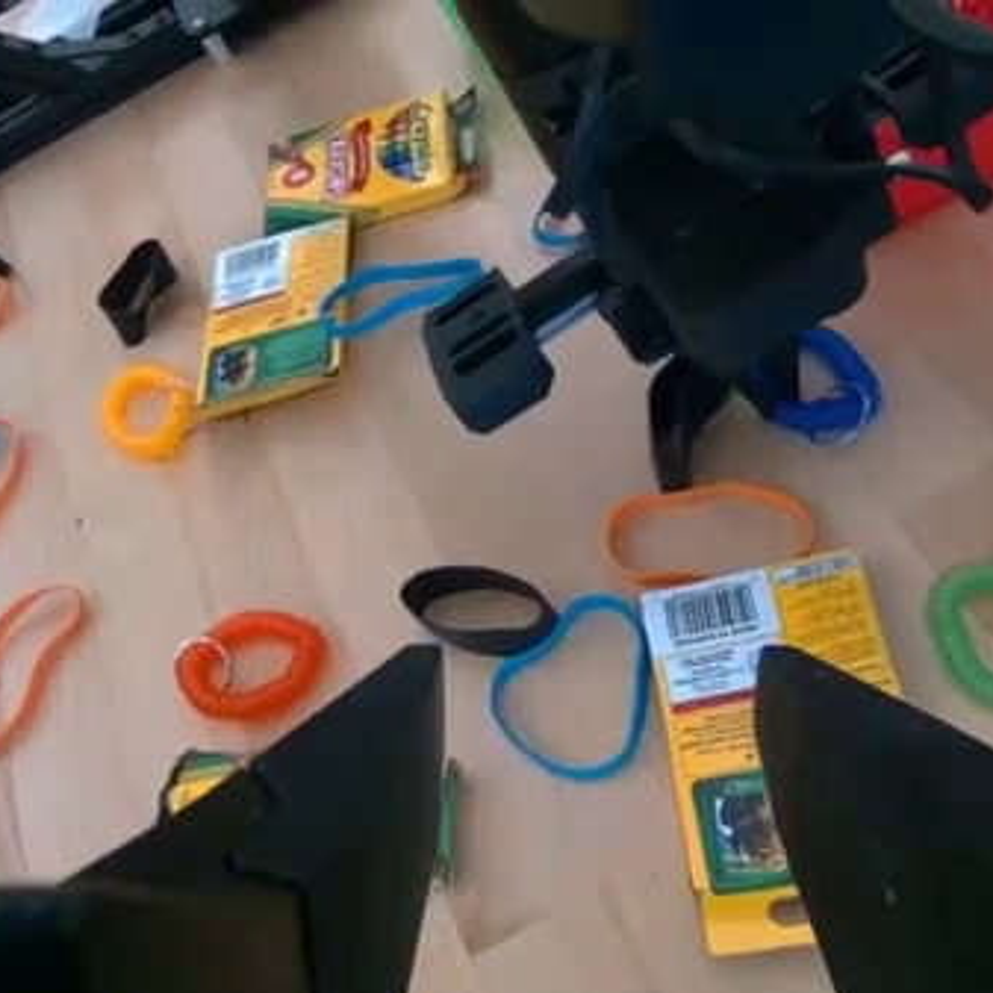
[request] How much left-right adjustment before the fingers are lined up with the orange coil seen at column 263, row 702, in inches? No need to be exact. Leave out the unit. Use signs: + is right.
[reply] -4
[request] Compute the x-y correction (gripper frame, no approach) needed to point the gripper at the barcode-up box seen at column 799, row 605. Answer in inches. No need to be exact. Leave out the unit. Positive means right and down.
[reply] [+3, +3]
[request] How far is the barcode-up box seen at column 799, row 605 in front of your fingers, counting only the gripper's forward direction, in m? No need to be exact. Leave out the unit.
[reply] 0.18
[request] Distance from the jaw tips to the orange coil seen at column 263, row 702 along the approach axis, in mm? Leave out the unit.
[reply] 205
